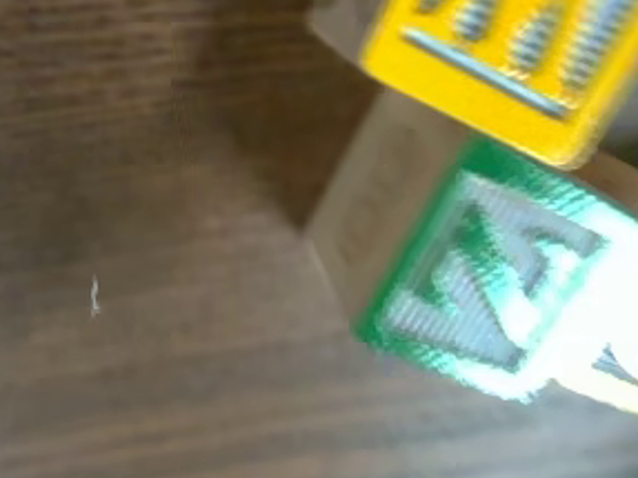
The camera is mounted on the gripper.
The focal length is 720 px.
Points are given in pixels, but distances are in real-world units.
the spot at <450, 459> to the spot at <174, 116> straight line = 8.8 cm
sensor-to-spot at <23, 430> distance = 12.3 cm
the spot at <174, 116> distance to camera = 10.6 cm
